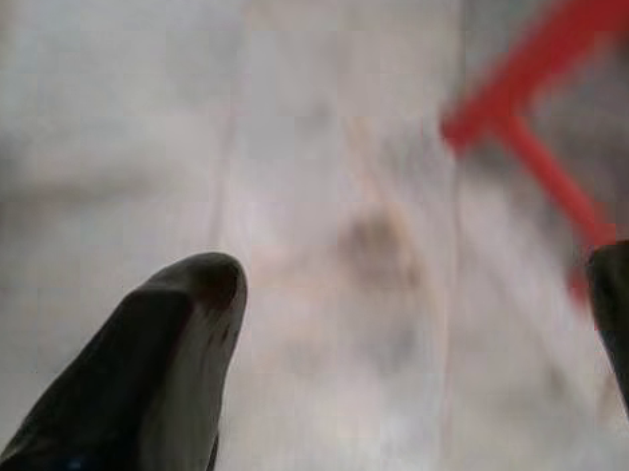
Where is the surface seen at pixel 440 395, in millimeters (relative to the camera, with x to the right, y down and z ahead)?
(164, 206, 683)

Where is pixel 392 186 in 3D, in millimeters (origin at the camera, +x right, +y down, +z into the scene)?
(108, -67, 743)

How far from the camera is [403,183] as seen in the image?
746 mm

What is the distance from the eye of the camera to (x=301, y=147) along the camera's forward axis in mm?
741

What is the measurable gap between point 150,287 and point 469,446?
68.2 cm

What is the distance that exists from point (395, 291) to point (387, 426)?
0.18m

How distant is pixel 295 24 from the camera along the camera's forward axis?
78.6 cm

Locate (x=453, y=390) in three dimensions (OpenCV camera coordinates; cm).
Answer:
(18.0, 20.1, 68.7)

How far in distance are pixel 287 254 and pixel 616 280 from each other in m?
0.63

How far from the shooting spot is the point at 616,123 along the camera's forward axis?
31.70 inches

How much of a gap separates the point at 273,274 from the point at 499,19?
0.52 meters

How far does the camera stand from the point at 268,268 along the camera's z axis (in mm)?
710

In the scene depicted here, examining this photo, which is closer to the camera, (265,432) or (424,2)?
(265,432)

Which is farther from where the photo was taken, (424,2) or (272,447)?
(424,2)

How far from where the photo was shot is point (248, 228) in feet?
2.34

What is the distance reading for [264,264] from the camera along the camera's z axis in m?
0.71

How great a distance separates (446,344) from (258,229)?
0.959 ft

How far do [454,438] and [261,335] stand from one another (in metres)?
0.28

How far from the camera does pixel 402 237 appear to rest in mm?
735

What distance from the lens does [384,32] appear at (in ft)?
2.62
